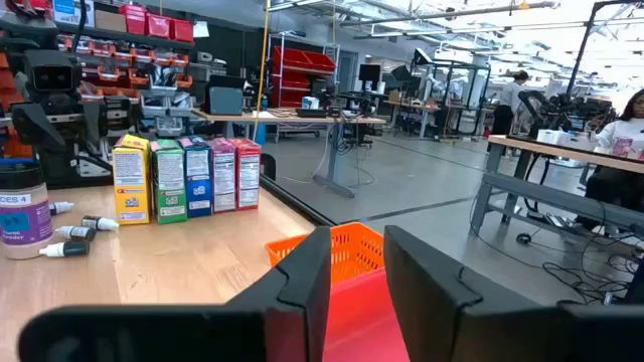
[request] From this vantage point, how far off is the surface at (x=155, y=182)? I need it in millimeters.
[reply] Approximately 498 mm.
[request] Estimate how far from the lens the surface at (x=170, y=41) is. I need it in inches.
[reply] Approximately 80.0 in.
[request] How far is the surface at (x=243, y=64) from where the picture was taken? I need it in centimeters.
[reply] Approximately 491.4 cm.
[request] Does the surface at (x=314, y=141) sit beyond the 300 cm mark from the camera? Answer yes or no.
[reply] Yes.
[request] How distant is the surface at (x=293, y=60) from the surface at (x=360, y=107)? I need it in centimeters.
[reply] Approximately 234.9 cm.
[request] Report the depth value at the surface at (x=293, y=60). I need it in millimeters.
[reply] Approximately 5099 mm.
